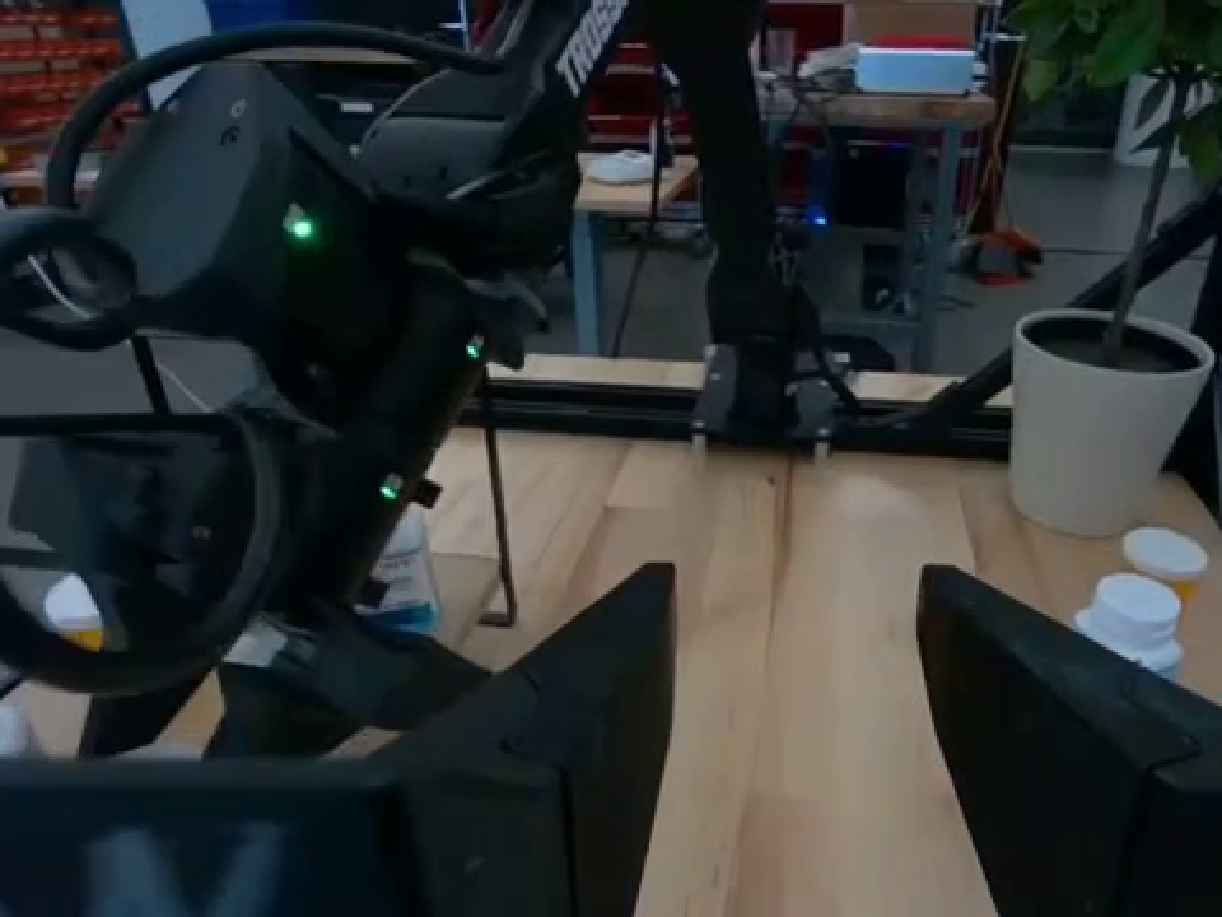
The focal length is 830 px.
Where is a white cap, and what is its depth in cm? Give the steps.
Position in the image: (1164, 551)
Endpoints: (1123, 554), (1205, 554)
Apparent size = 1205 − 1123 = 82 px
Real size ≈ 4.8 cm
Distance = focal length × real size / apparent size = 830 × 4.8 / 82 = 48.6 cm
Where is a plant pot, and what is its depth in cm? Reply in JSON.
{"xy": [1101, 416], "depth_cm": 55.9}
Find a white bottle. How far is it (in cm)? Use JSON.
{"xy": [1129, 622], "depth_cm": 40.7}
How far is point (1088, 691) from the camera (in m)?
0.071
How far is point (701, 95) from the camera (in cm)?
52.1
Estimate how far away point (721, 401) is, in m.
0.758
